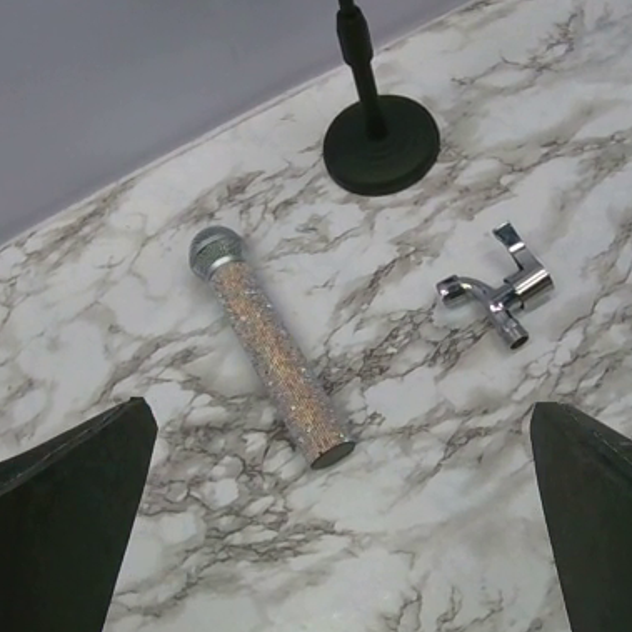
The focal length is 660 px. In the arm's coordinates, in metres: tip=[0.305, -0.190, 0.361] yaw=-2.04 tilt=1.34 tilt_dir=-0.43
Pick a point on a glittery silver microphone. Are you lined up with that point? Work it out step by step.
Glittery silver microphone: at (215, 254)
Spot straight below the gripper: (452, 584)
Error right in the picture ~ -0.182 m
Error up in the picture ~ 0.260 m
Picture right, in the arm's axes = (cos(yaw), sin(yaw)) = (cos(-2.04), sin(-2.04)) = (-0.452, -0.892)
Picture up, in the arm's axes = (-sin(yaw), cos(yaw)) = (0.892, -0.452)
Move = error right * picture right + error up * picture up = -0.182 * (-0.452, -0.892) + 0.260 * (0.892, -0.452) = (0.314, 0.045) m
Target = tip + move = (0.305, -0.190) + (0.314, 0.045) = (0.619, -0.145) m
Distance to move = sqrt(0.314**2 + 0.045**2) = 0.317 m
Lined up (within 0.02 m)? 0.317 >= 0.02, so no
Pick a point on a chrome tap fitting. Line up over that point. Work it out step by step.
Chrome tap fitting: at (527, 287)
Spot straight below the gripper: (452, 584)
Error right in the picture ~ 0.071 m
Error up in the picture ~ 0.212 m
Picture right, in the arm's axes = (cos(yaw), sin(yaw)) = (cos(-2.04), sin(-2.04)) = (-0.452, -0.892)
Picture up, in the arm's axes = (-sin(yaw), cos(yaw)) = (0.892, -0.452)
Move = error right * picture right + error up * picture up = 0.071 * (-0.452, -0.892) + 0.212 * (0.892, -0.452) = (0.157, -0.159) m
Target = tip + move = (0.305, -0.190) + (0.157, -0.159) = (0.462, -0.349) m
Distance to move = sqrt(0.157**2 + (-0.159)**2) = 0.223 m
Lined up to begin with (within 0.02 m)? 0.223 >= 0.02, so no
